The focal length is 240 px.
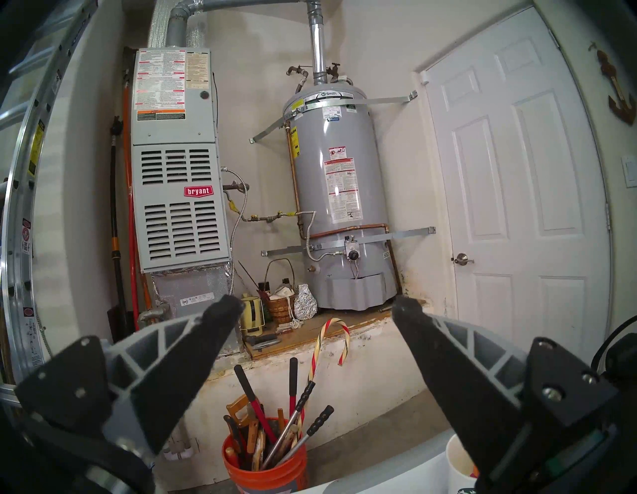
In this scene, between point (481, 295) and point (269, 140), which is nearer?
point (481, 295)

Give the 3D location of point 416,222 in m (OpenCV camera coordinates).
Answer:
(0.644, -0.155, 1.539)

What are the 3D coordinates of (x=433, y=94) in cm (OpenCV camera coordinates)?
(69.5, -90.1, 131.5)

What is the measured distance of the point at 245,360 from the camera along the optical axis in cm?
105.8

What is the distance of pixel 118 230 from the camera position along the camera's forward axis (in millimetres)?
1254

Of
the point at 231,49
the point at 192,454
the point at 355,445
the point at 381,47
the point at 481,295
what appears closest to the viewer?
the point at 192,454

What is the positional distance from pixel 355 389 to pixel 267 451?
57.8cm

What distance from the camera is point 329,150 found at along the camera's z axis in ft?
4.75

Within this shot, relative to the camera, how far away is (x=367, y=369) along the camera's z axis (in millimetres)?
1294

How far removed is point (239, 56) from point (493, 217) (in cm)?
220.4

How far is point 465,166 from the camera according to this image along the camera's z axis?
1234 mm

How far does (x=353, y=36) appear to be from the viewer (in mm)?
1804

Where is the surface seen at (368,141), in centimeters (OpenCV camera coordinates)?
(33.8, -68.6, 155.2)

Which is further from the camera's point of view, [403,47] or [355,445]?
[403,47]

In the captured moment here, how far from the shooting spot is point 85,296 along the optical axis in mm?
849

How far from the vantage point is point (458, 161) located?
49.80 inches

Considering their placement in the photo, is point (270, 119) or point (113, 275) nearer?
point (113, 275)

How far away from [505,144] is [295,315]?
145.3 centimetres

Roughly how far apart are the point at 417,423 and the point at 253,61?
285.0cm

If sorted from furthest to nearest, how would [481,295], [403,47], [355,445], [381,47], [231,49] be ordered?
1. [231,49]
2. [381,47]
3. [403,47]
4. [481,295]
5. [355,445]

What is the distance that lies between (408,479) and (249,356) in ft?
3.15

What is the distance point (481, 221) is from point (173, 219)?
1.47 metres

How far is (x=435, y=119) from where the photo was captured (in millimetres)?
1341
